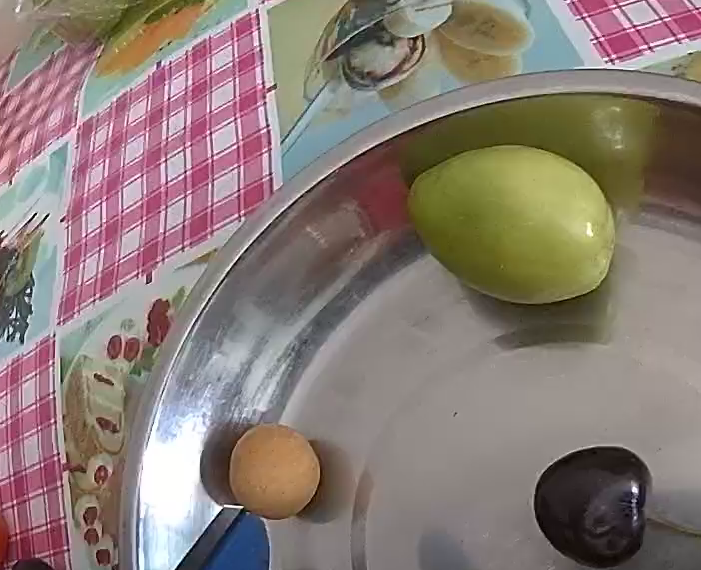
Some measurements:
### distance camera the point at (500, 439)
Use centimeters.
Approximately 15 cm

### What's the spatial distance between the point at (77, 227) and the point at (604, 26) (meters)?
Approximately 0.24 m

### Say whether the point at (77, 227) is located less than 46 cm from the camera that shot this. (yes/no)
Yes

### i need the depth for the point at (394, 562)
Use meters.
Approximately 0.15 m

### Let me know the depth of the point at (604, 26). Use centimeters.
Approximately 19 cm

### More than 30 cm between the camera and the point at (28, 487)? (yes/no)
No

